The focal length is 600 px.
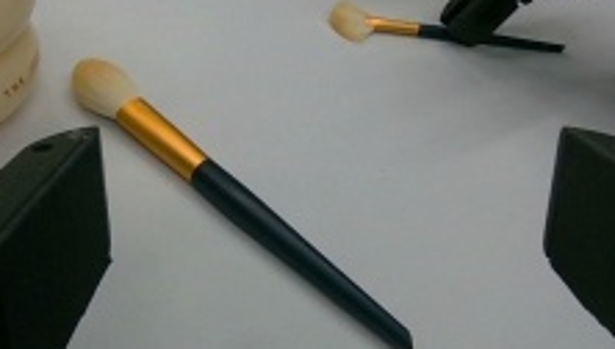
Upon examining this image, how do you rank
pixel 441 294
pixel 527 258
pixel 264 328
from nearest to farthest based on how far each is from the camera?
pixel 264 328, pixel 441 294, pixel 527 258

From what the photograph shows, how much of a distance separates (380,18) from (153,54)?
0.148m

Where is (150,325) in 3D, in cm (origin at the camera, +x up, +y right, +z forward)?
(-5.0, -5.2, 20.1)

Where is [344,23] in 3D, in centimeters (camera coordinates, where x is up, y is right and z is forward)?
(9.2, 2.3, 36.2)

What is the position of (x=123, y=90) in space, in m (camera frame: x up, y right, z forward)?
(0.037, -0.081, 0.258)

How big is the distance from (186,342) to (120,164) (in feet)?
0.274

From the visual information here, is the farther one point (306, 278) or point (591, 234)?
point (306, 278)

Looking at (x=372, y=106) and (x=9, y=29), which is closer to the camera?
(x=9, y=29)

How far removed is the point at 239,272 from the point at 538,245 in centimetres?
13.6

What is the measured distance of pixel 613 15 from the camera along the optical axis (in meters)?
0.471

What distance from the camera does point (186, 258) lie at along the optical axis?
22.2 cm

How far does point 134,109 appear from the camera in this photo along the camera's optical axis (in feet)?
0.829

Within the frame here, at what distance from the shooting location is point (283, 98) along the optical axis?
30.5 centimetres

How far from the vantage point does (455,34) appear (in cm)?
37.5

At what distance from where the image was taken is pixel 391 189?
0.276 meters

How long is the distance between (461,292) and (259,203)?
0.087 m

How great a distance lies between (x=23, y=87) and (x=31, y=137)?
2.1 centimetres

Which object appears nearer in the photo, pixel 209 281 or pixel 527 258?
pixel 209 281

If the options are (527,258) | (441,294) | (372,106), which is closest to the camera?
(441,294)

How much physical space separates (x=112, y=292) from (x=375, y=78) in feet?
0.632

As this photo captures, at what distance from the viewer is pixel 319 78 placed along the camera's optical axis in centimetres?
32.4

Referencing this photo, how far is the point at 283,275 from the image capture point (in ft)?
0.750

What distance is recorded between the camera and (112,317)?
0.199 m
